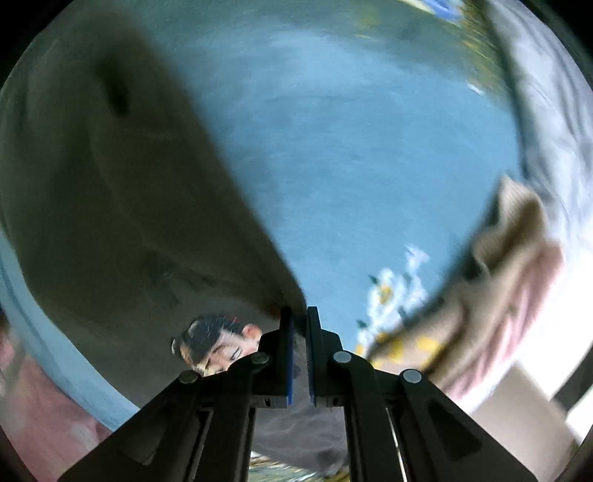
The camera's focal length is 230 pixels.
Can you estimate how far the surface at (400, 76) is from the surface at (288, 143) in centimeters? Approximately 11.7 cm.
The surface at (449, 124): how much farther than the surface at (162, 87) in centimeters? Approximately 5.1 cm.
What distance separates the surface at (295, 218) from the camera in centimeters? Approximately 15.3 cm.
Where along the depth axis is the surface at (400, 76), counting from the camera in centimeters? Approximately 13.0 cm.
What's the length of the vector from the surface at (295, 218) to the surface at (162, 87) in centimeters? Approximately 13.4 cm.
